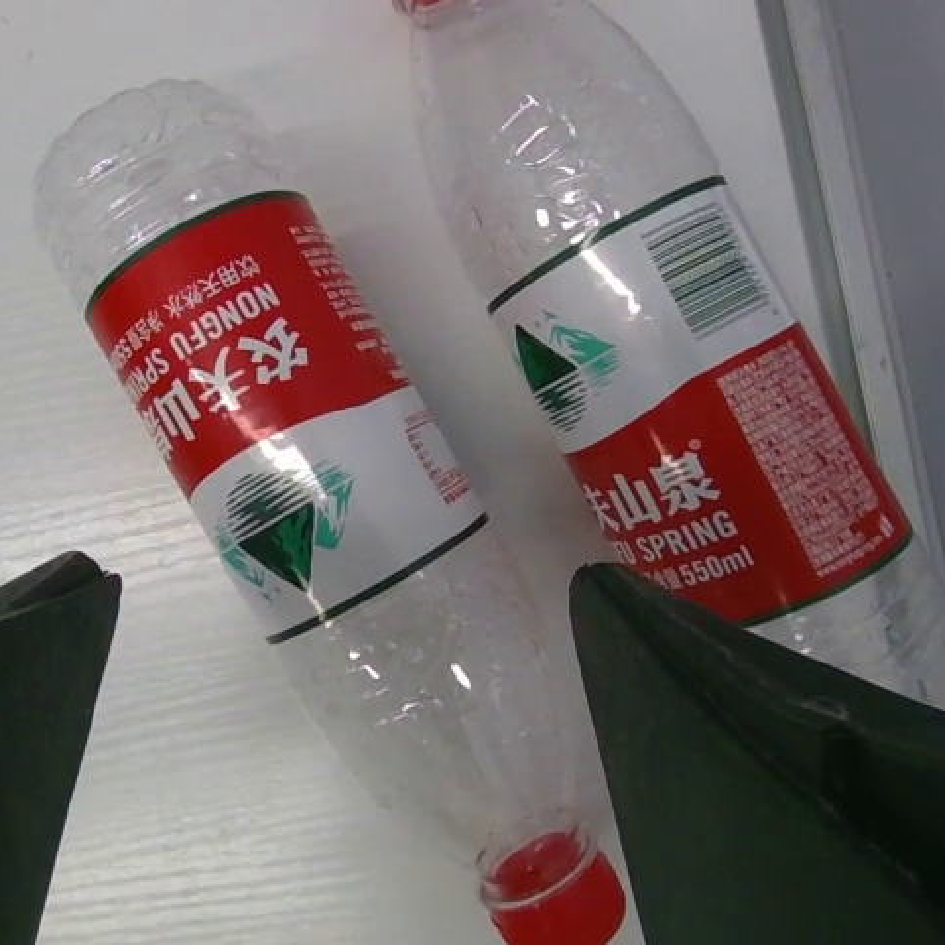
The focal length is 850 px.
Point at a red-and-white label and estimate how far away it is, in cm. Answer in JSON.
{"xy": [733, 487], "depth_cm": 17.9}
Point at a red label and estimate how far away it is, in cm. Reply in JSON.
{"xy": [229, 319], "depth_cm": 18.5}
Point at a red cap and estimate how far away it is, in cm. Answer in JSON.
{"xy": [554, 877], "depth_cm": 20.1}
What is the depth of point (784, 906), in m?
0.08
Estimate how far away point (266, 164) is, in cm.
19.9
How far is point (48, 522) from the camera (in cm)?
24.8
